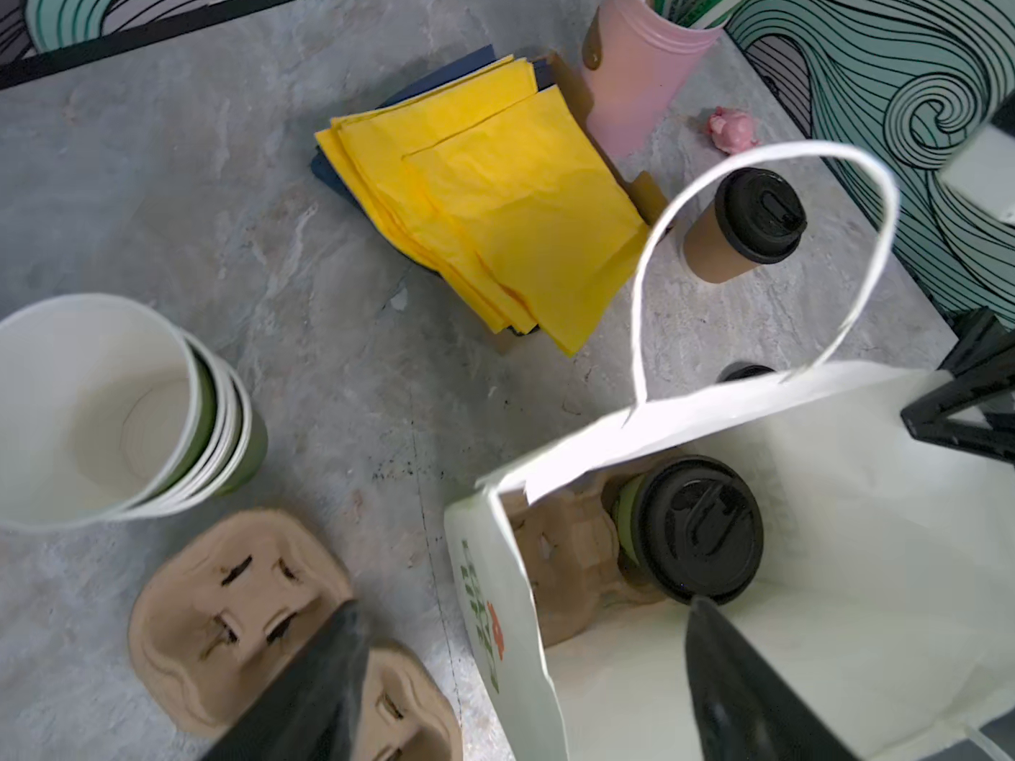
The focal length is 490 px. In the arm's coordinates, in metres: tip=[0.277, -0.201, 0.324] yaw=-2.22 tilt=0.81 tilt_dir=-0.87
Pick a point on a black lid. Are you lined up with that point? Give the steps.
Black lid: pixel (760, 210)
Spot straight below the gripper: (430, 541)
Offset right in the picture ≈ 0.271 m
Offset up in the picture ≈ 0.260 m
Picture right, in the arm's axes = (cos(yaw), sin(yaw)) = (cos(-2.22), sin(-2.22)) = (-0.605, -0.797)
Picture up, in the arm's axes = (-sin(yaw), cos(yaw)) = (0.797, -0.605)
Move = offset right × picture right + offset up × picture up = 0.271 × (-0.605, -0.797) + 0.260 × (0.797, -0.605) = (0.043, -0.373) m
Target = tip + move = (0.277, -0.201) + (0.043, -0.373) = (0.320, -0.574) m
Distance to move = √(0.043² + (-0.373)²) = 0.375 m
Lined up (within 0.02 m)? 0.375 ≥ 0.02, so no
